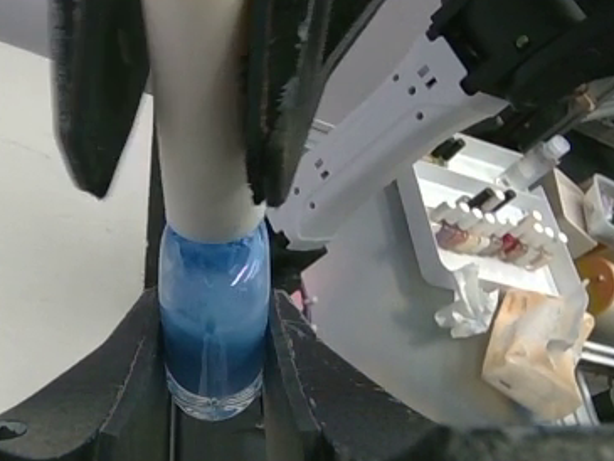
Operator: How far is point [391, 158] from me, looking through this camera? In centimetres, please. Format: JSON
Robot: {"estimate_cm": 47.6}
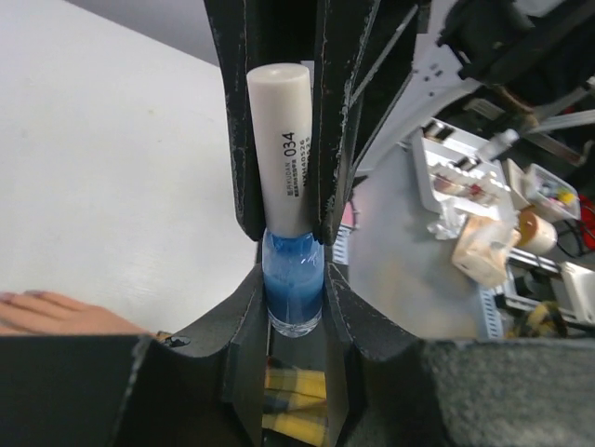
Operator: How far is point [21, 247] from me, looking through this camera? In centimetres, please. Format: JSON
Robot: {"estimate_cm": 42.7}
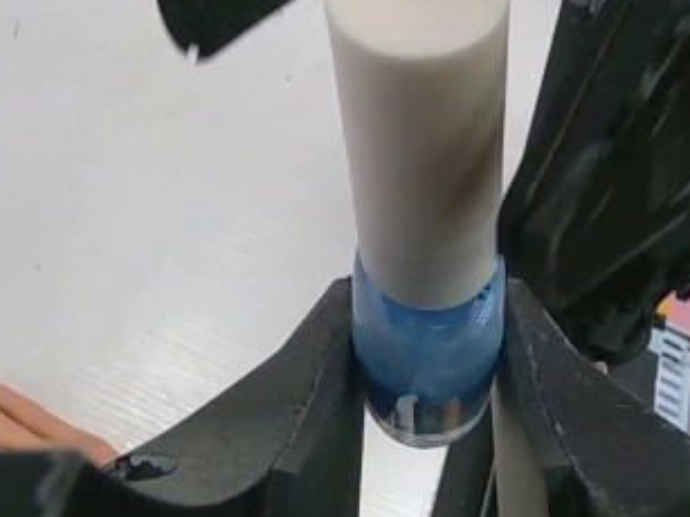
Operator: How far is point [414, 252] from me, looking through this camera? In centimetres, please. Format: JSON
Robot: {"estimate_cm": 9.6}
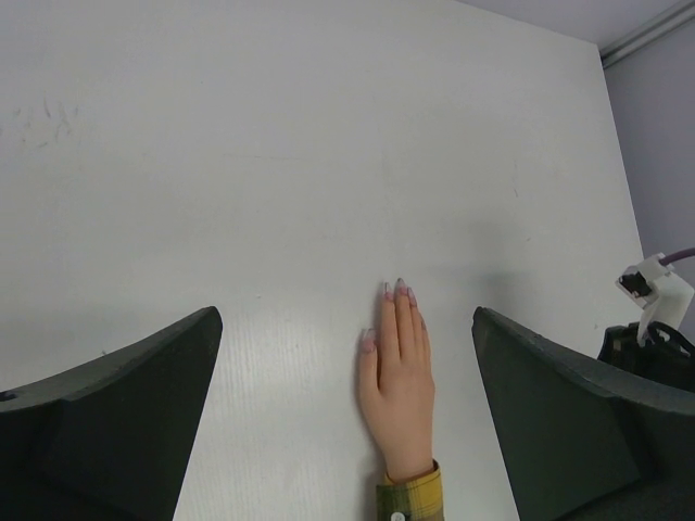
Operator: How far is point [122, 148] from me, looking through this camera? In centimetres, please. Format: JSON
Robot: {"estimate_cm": 36.7}
